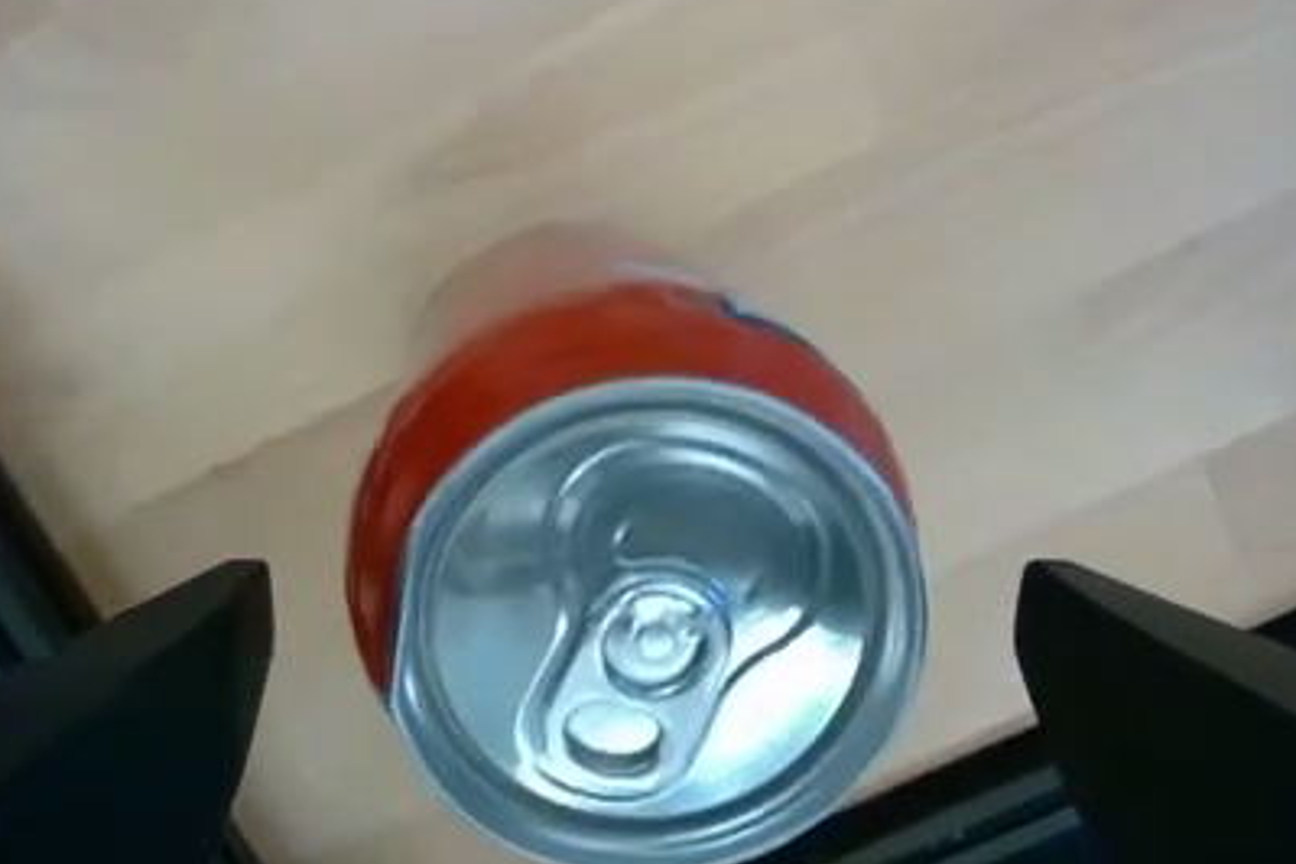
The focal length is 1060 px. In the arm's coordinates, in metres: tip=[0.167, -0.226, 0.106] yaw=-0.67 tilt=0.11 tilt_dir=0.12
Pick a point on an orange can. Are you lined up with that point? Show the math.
Orange can: pixel (628, 641)
Where the gripper would land: (635, 604)
Gap right in the picture ≈ -0.002 m
Gap up in the picture ≈ -0.001 m
Picture right, in the arm's axes = (cos(yaw), sin(yaw)) = (cos(-0.67), sin(-0.67)) = (0.784, -0.621)
Picture up, in the arm's axes = (-sin(yaw), cos(yaw)) = (0.621, 0.784)
Move = gap right * picture right + gap up * picture up = -0.002 * (0.784, -0.621) + (-0.001) * (0.621, 0.784) = (-0.002, 0.000) m
New position = tip + move = (0.167, -0.226) + (-0.002, 0.000) = (0.165, -0.226) m
Distance to move = sqrt((-0.002)^2 + 0.000^2) = 0.002 m
Lined up (within 0.02 m)? 0.002 < 0.02, so yes
